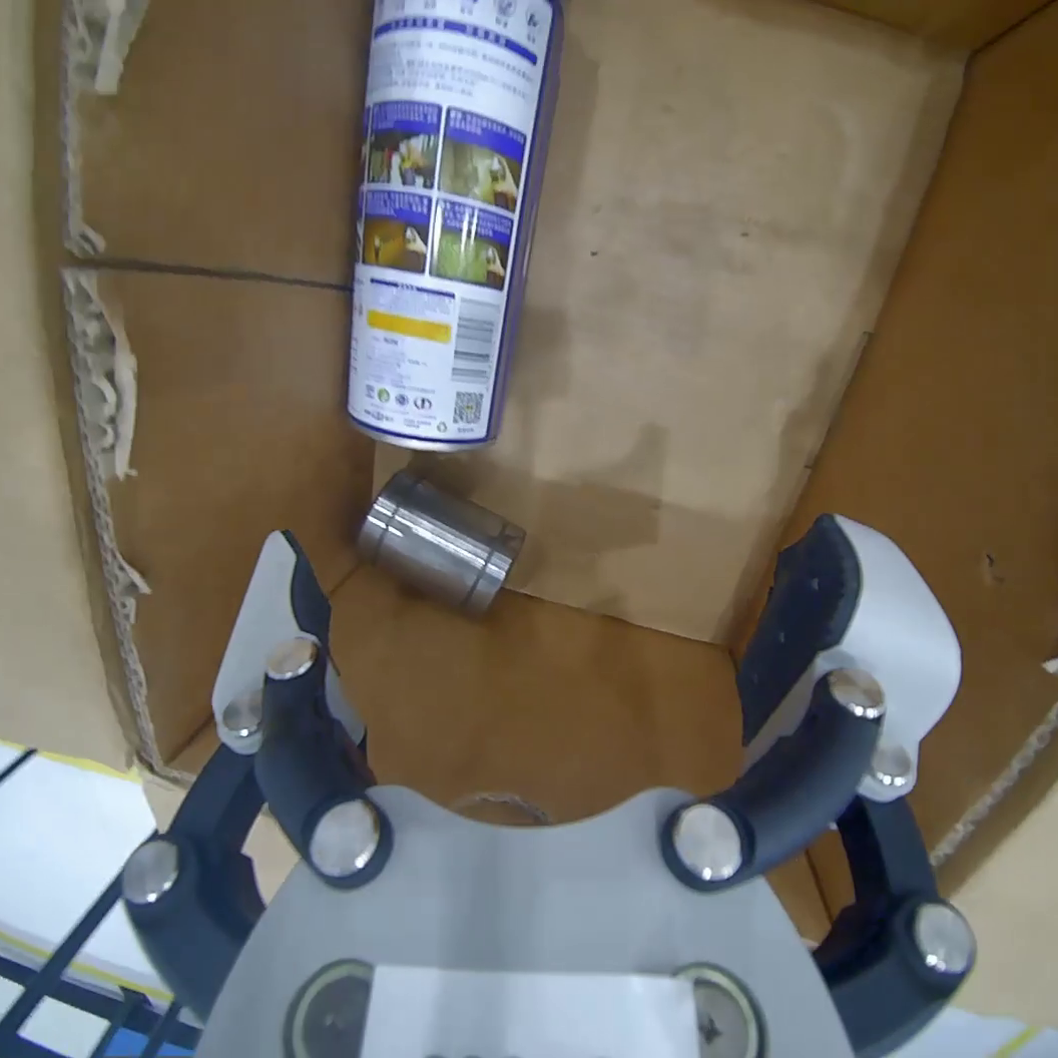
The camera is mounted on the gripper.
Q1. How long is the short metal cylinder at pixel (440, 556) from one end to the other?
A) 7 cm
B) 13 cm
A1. A) 7 cm

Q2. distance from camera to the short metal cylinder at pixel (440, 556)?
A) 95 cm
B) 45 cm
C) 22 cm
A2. C) 22 cm

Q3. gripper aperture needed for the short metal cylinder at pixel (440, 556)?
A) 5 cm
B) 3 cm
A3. A) 5 cm

